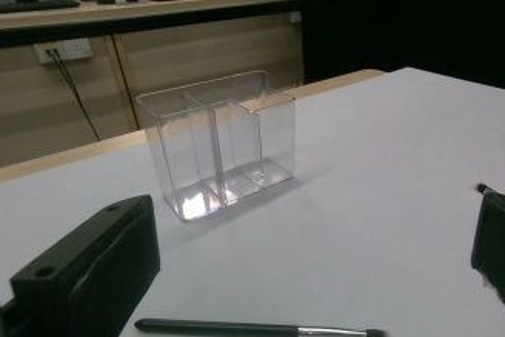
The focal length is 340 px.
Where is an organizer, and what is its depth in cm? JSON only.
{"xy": [219, 126], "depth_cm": 27.2}
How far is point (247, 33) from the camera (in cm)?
166.6
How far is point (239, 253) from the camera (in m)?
0.27
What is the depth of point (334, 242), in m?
0.27
